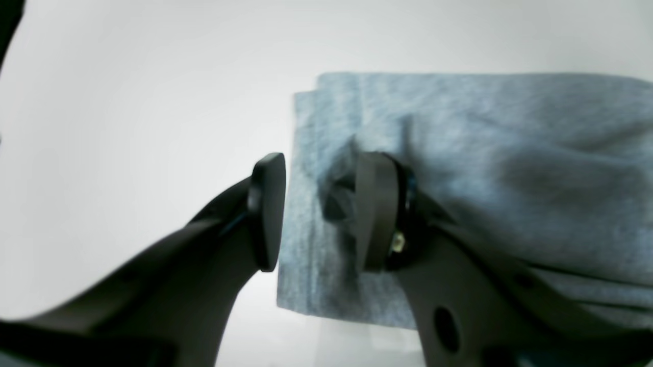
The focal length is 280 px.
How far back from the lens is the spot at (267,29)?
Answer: Close to 204 millimetres.
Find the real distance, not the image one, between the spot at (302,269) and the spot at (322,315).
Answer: Straight line: 29 millimetres.
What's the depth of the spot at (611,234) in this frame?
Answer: It's about 141 millimetres away.
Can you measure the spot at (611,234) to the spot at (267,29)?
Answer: That's roughly 247 millimetres.
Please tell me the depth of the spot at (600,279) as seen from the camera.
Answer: It's roughly 141 millimetres from the lens.
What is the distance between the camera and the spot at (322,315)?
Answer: 161 millimetres from the camera.
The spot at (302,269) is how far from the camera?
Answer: About 168 millimetres from the camera.
